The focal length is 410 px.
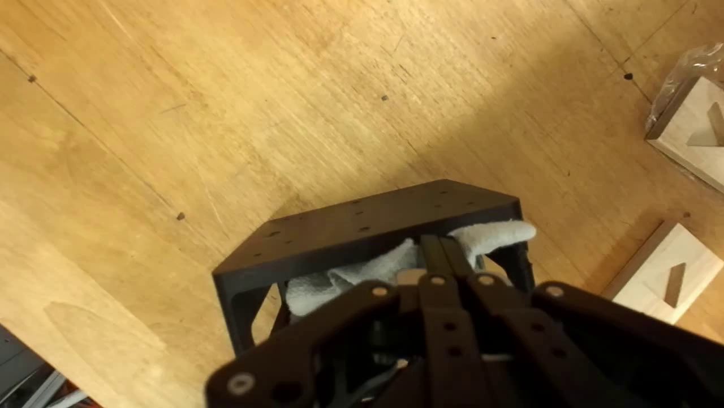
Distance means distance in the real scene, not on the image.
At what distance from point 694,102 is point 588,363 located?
11.84 inches

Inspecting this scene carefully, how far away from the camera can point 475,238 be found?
16.5 cm

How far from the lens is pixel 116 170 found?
29.3 cm

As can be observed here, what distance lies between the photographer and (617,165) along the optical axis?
0.313 m

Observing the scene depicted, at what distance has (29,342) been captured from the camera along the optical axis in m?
0.305

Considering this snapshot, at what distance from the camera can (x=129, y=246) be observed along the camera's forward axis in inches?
11.82

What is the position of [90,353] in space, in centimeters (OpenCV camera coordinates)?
(-20.3, 10.9, 30.8)

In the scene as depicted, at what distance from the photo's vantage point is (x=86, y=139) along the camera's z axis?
0.289m

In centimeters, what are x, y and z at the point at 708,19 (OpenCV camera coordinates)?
(25.0, -13.5, 30.2)

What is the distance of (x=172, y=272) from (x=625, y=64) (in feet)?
1.196

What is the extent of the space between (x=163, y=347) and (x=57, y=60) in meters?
0.214

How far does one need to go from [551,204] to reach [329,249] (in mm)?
209

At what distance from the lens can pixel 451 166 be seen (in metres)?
0.306

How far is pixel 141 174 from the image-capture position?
0.965ft

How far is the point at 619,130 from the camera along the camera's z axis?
1.014 feet

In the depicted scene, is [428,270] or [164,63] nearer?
[428,270]

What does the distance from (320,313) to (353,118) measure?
208 mm

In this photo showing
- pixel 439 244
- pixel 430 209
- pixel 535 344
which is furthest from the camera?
pixel 430 209

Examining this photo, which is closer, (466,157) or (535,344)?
(535,344)

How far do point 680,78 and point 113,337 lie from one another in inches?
17.69

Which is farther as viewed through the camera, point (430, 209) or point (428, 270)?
point (430, 209)

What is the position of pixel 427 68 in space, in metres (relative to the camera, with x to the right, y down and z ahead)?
(0.045, -0.098, 0.296)

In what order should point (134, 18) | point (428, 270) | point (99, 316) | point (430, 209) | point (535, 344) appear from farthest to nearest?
point (99, 316) → point (134, 18) → point (430, 209) → point (428, 270) → point (535, 344)
